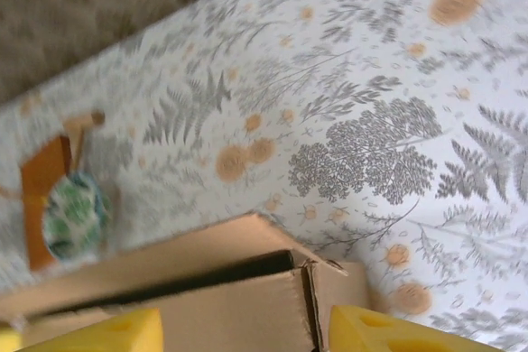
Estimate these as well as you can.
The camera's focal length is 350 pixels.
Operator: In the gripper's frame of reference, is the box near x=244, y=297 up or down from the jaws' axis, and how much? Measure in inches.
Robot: Shift 3.0 in down.
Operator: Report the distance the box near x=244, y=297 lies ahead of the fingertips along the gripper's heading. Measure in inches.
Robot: Looks like 3.7 in.
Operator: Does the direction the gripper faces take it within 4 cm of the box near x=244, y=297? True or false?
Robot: false
